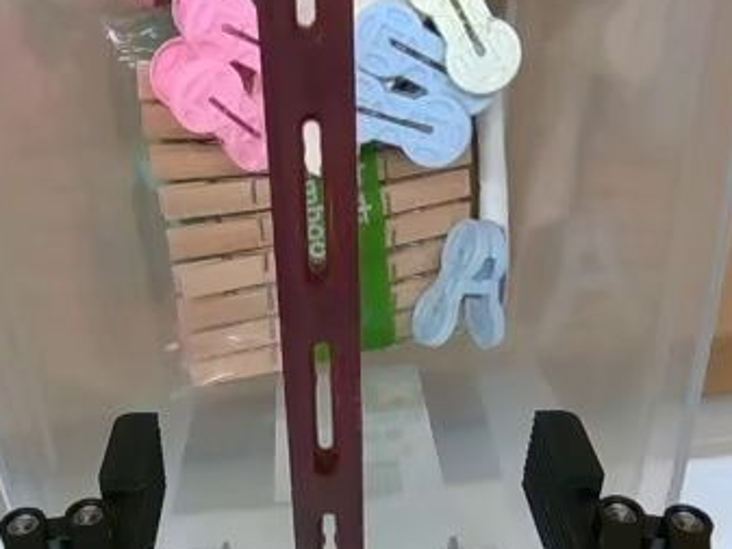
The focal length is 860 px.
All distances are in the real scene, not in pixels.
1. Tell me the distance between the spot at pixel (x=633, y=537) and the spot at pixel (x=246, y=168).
about 0.190 m
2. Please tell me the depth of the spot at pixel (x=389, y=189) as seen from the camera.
about 0.329 m
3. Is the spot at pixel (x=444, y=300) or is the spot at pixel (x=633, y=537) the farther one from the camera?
the spot at pixel (x=444, y=300)
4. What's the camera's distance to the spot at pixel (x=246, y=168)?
about 0.296 m
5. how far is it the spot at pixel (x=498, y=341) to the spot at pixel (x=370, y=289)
about 0.058 m
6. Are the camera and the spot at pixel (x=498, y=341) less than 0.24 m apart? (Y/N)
N
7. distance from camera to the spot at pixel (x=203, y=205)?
about 0.304 m
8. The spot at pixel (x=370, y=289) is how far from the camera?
about 0.340 m
